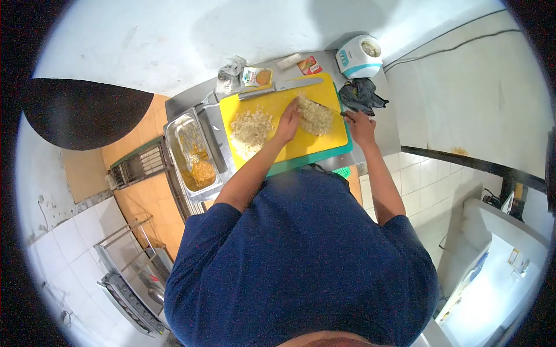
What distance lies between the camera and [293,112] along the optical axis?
1.801 feet

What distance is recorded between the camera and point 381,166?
487 millimetres

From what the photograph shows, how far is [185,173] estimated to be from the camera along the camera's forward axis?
25.35 inches

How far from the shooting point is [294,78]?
2.022ft

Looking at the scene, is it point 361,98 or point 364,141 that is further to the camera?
point 361,98

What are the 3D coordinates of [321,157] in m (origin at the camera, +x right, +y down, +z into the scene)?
(0.127, -0.061, 0.683)

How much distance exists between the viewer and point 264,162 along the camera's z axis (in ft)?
1.601

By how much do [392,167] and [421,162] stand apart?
0.443m

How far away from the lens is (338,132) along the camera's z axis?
0.645 metres

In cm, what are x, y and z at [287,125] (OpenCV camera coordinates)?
(-0.4, -14.6, 53.7)

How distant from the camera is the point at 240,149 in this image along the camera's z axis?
0.645 metres

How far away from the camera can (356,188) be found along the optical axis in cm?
140.0

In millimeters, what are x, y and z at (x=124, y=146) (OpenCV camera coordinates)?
(-1843, -303, 1337)

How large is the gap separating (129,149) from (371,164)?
224.0 centimetres

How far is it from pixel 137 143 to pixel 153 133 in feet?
0.890

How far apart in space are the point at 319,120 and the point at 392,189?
1.135 ft

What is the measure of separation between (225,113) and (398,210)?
0.662 m

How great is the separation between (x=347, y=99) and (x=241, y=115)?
1.348 feet

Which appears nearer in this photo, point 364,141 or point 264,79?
point 364,141

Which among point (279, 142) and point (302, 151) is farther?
point (302, 151)

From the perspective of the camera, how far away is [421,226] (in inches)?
61.84
